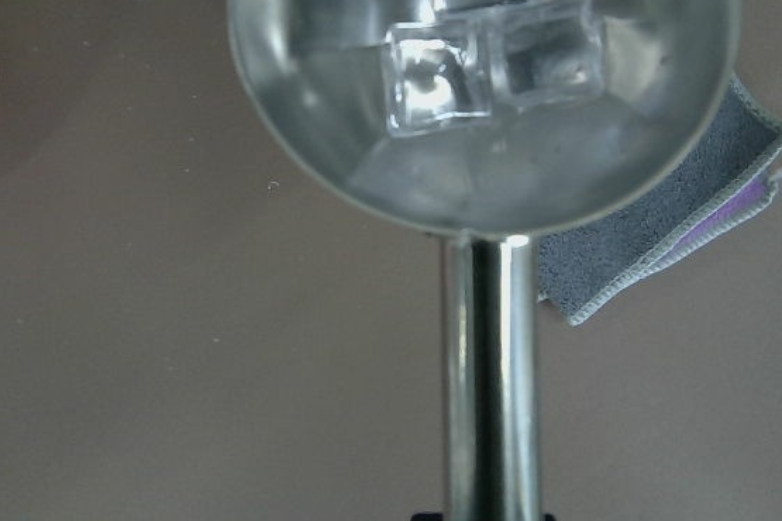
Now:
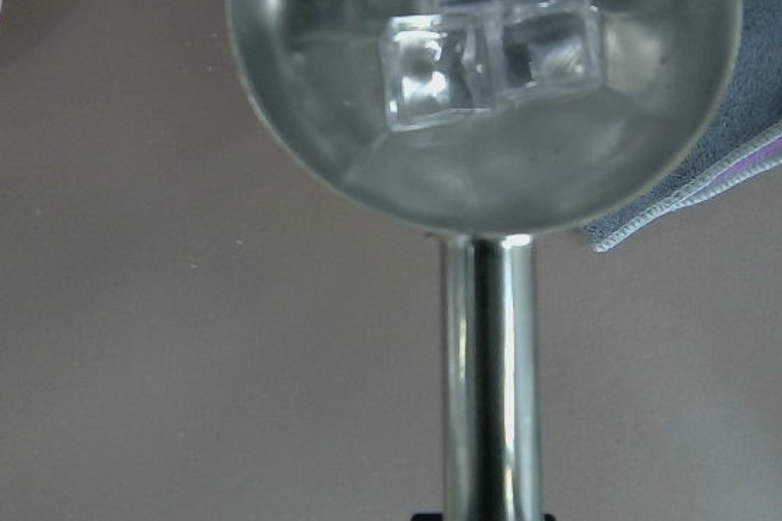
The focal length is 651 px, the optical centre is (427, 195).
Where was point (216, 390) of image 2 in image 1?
[192, 504]
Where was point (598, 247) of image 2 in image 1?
[573, 320]
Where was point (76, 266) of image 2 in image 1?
[52, 376]
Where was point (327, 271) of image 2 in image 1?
[304, 364]
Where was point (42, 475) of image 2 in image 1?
out of view
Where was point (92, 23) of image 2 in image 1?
[77, 135]
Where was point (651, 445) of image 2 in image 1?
out of view
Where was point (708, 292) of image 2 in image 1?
[692, 362]
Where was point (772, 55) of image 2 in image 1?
[714, 121]
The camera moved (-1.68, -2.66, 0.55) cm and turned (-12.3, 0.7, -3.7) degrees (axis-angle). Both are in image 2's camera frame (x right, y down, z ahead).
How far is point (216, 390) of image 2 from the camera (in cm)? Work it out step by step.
Same point in image 1: (192, 504)
Lens distortion: small
With the camera's turn undone = (192, 504) rotated by (12.3, -0.7, 3.7) degrees = (186, 333)
Shift in y = 333 - 390 = -57 px
Pixels from centre = 333 - 195 = 138 px
Depth = (focal length * move down - pixels from centre * move ahead) / shift = (651 * (-2.66) - 138 * 0.55) / (-57) = (-1731.66 - 75.9) / (-57) = -1807.56 / (-57) = 31.7 cm
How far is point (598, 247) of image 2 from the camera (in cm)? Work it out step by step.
Same point in image 1: (573, 320)
Lens distortion: small
With the camera's turn undone = (573, 320) rotated by (12.3, -0.7, 3.7) degrees = (558, 187)
Shift in y = 187 - 247 = -60 px
Pixels from centre = 187 - 195 = -8 px
Depth = (focal length * move down - pixels from centre * move ahead) / shift = (651 * (-2.66) - (-8) * 0.55) / (-60) = (-1731.66 - (-4.4)) / (-60) = -1727.26 / (-60) = 28.8 cm
